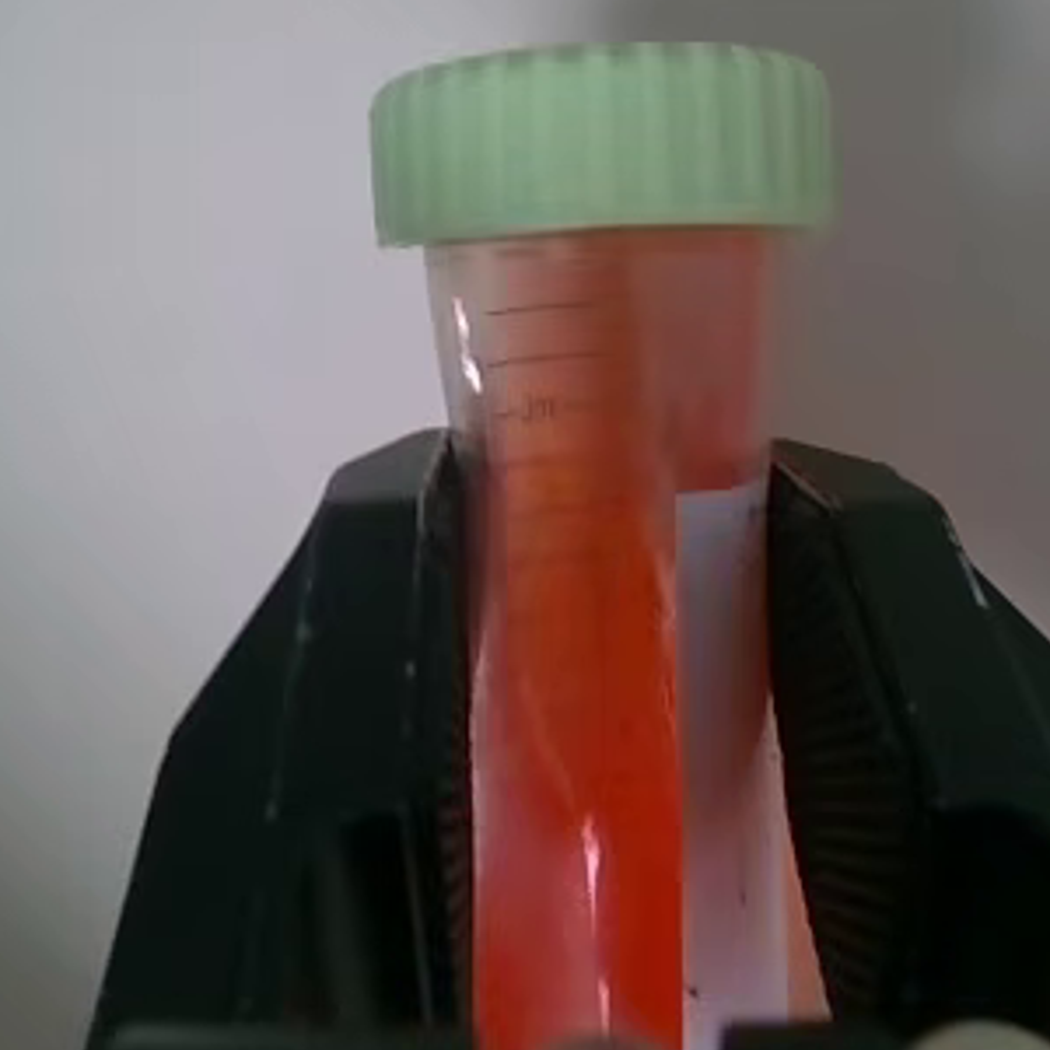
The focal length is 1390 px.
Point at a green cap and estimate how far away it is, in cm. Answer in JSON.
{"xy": [589, 134], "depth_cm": 8.5}
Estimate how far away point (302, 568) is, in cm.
8.2
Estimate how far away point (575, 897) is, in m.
0.093
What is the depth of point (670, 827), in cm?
9.4
